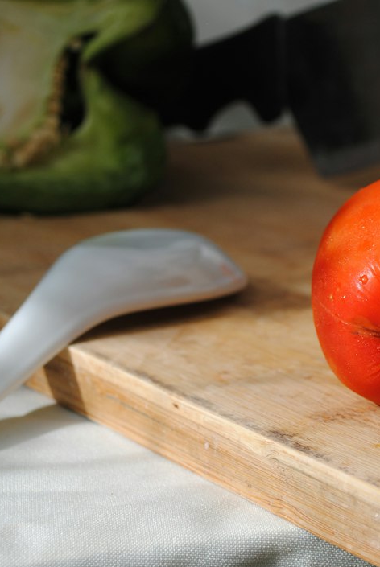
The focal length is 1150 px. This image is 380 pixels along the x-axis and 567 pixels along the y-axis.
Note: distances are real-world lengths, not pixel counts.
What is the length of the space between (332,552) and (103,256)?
0.19 meters

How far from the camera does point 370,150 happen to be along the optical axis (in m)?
0.82

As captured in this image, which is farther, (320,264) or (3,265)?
(3,265)

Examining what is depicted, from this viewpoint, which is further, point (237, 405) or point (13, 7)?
point (13, 7)

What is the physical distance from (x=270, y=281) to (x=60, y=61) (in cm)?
25

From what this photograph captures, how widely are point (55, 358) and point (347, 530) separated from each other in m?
0.18

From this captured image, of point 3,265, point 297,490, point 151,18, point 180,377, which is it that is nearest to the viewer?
point 297,490

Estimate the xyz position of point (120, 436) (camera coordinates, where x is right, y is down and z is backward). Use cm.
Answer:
(-3, 6, -48)

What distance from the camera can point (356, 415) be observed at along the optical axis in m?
0.42

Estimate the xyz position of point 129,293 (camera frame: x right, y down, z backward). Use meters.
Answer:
(-0.03, 0.00, -0.52)

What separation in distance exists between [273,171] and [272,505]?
19.5 inches

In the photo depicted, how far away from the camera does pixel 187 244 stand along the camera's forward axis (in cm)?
56

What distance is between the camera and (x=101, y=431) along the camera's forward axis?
0.49m

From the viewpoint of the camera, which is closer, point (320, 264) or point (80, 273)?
point (320, 264)

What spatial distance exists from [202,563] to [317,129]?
516 millimetres

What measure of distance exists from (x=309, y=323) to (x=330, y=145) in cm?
33

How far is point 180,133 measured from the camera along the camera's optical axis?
1147 mm

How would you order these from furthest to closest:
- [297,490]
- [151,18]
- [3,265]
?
1. [151,18]
2. [3,265]
3. [297,490]

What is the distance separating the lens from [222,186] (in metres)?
0.83

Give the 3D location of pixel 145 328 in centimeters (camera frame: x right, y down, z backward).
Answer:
(-2, 2, -52)

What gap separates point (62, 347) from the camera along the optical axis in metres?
0.50

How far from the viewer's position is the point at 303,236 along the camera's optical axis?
68 centimetres

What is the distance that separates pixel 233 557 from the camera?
0.39 m
